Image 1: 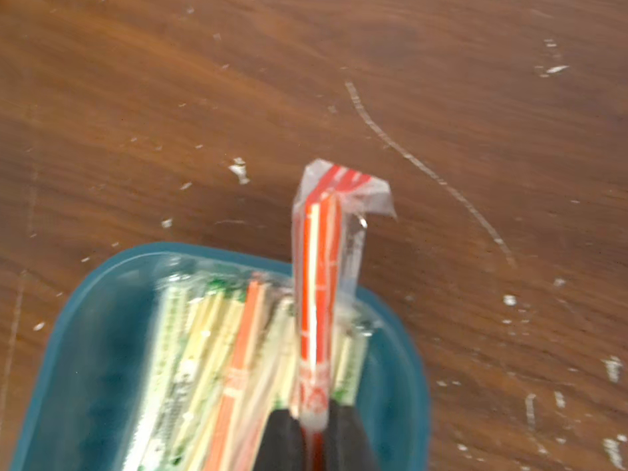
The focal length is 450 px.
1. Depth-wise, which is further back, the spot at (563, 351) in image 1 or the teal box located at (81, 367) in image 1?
The spot at (563, 351) in image 1
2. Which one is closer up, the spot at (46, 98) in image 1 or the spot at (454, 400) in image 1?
The spot at (454, 400) in image 1
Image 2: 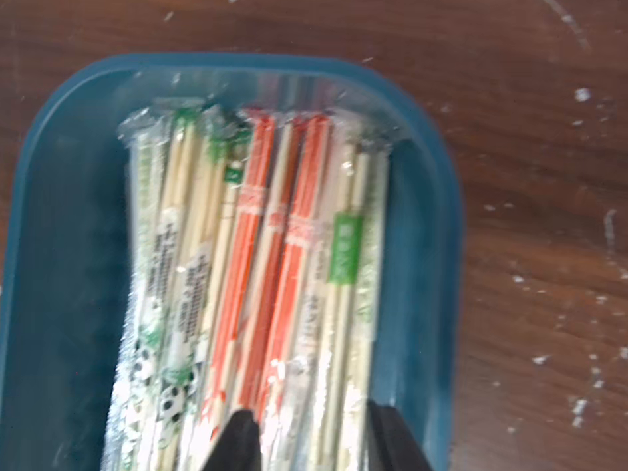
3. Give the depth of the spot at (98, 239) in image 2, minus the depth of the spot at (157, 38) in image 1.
-99 mm
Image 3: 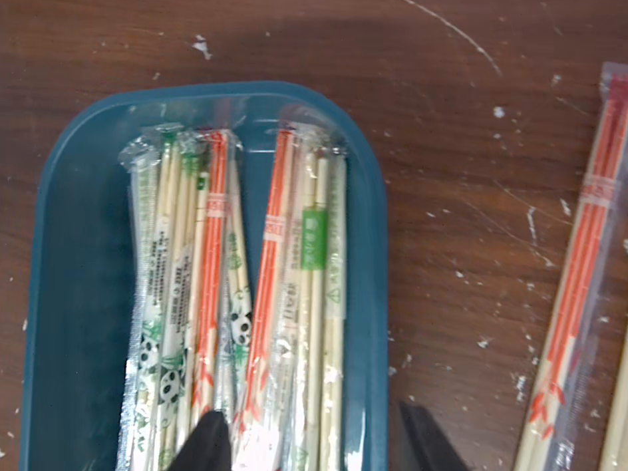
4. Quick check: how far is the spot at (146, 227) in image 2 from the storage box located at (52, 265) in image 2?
43 mm
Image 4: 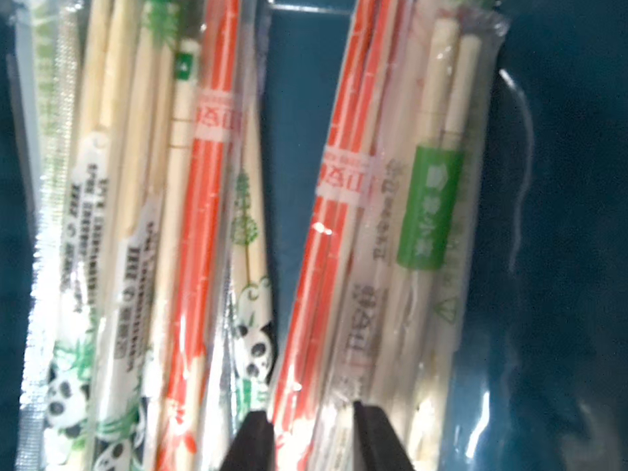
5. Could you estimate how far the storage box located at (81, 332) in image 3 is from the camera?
241 mm
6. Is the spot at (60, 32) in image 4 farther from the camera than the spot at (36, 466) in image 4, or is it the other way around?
The spot at (36, 466) in image 4
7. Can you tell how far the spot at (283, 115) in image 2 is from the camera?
195 mm
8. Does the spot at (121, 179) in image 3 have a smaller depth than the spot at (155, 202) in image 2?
No
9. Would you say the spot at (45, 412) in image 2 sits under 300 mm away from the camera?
Yes
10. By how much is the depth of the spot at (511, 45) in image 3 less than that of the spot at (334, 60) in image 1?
79 mm
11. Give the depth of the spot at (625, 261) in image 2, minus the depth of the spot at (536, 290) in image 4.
59 mm
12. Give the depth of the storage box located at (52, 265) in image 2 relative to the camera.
191 mm
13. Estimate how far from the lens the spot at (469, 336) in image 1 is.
265 mm
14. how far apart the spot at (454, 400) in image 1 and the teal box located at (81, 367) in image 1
194 mm
